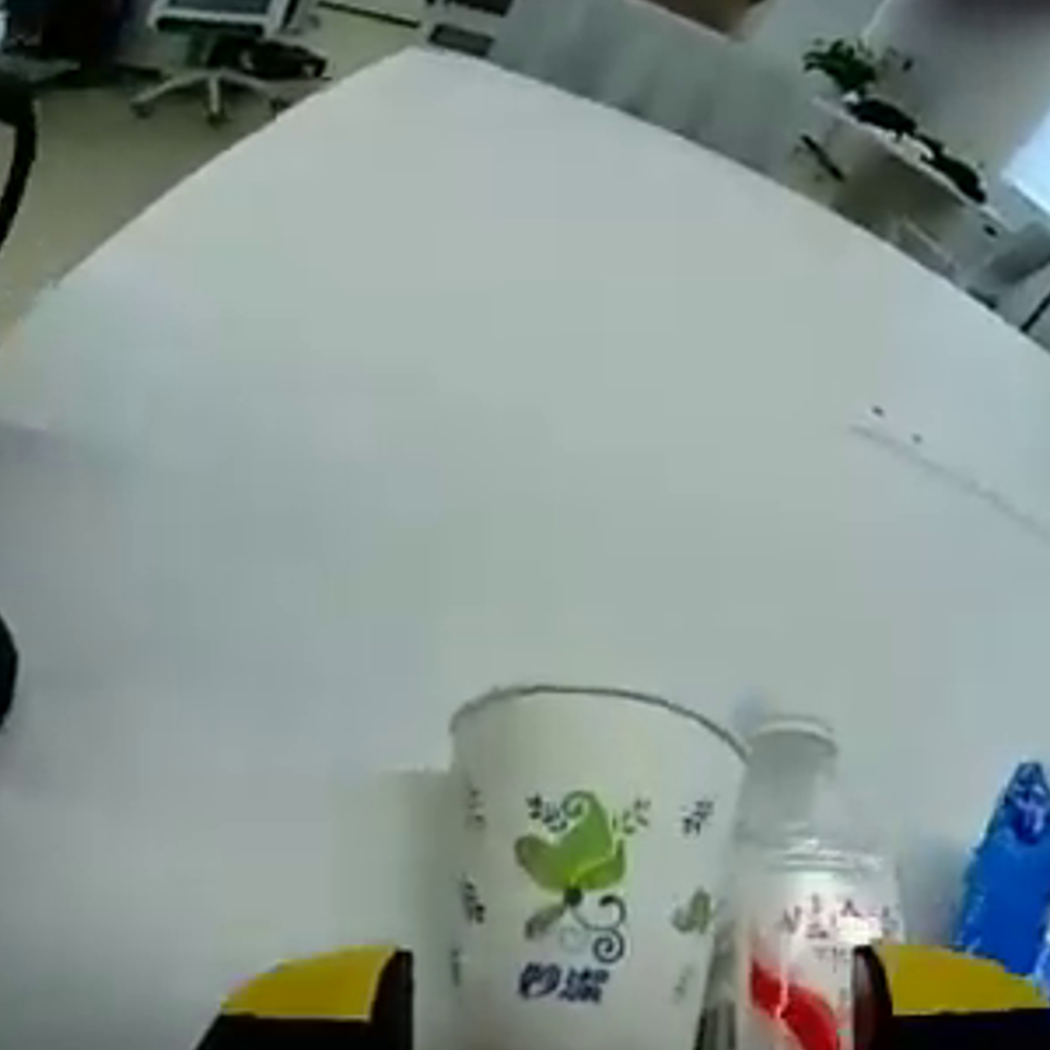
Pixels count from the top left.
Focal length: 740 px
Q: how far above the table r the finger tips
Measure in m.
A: ~0.067 meters
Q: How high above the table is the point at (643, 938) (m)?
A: ~0.055 meters
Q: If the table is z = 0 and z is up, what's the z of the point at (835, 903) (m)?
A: ~0.053 meters
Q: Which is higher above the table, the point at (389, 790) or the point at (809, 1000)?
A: the point at (809, 1000)
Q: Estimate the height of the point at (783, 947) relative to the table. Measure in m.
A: ~0.049 meters
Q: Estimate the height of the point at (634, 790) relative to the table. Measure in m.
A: ~0.060 meters
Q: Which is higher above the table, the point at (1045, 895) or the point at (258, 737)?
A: the point at (1045, 895)
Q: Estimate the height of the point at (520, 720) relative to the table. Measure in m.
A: ~0.051 meters
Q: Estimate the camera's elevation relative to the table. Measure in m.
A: ~0.185 meters
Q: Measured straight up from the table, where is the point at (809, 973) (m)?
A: ~0.051 meters
